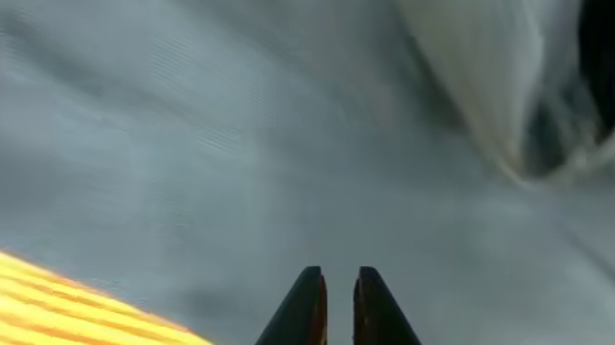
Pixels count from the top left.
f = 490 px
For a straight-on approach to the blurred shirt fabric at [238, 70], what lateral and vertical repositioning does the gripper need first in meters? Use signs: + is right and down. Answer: (-0.030, -0.021)
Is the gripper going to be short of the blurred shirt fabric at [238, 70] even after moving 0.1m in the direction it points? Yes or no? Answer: No.
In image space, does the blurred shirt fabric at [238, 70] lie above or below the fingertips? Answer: Above.
